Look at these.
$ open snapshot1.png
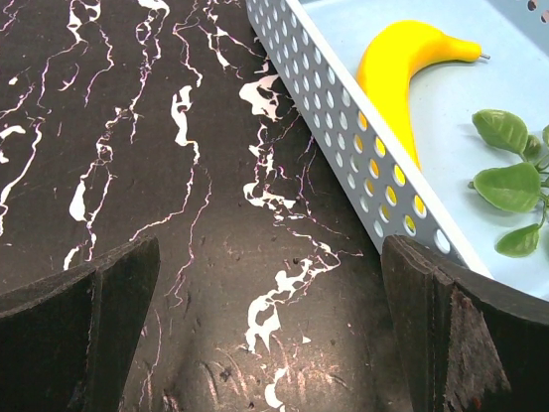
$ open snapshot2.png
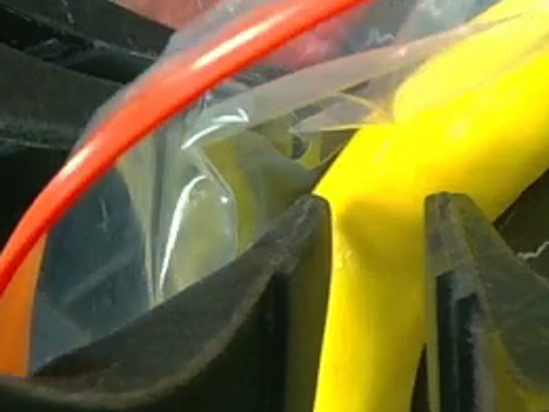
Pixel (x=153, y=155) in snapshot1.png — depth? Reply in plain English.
The camera is 24.1 centimetres from pixel (x=153, y=155) in snapshot1.png.
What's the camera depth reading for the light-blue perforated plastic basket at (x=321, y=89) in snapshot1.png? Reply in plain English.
Roughly 19.2 centimetres from the viewpoint.
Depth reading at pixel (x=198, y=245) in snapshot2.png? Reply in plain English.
The camera is 17.5 centimetres from pixel (x=198, y=245) in snapshot2.png.
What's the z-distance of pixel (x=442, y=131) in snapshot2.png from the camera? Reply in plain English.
It's 14.9 centimetres away.
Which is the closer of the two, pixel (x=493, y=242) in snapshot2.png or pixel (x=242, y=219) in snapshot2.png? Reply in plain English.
Pretty sure it's pixel (x=493, y=242) in snapshot2.png.
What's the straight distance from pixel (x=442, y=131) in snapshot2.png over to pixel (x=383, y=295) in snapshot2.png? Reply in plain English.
~3.3 centimetres
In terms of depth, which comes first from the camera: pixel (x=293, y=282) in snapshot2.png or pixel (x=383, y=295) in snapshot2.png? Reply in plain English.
That would be pixel (x=293, y=282) in snapshot2.png.
